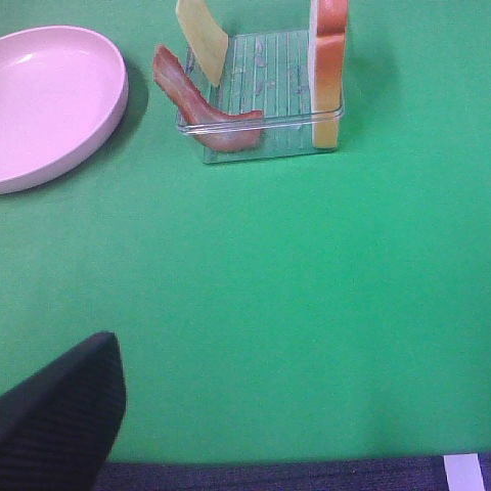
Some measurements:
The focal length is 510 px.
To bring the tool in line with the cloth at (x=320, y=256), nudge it right.
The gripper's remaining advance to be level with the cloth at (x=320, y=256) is 24.2 centimeters.
